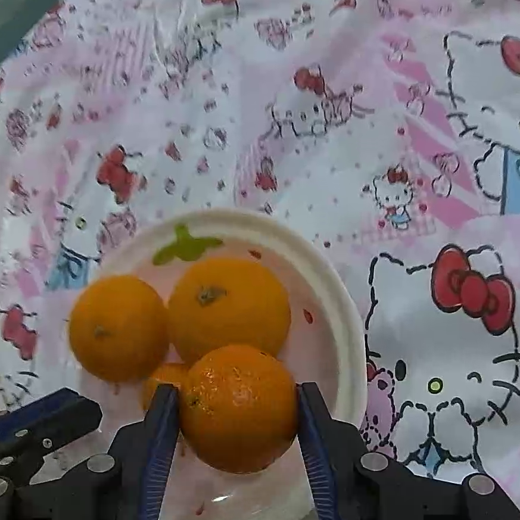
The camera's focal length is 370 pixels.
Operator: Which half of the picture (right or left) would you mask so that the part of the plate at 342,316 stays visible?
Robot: left
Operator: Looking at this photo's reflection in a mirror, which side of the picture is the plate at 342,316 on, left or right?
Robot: left
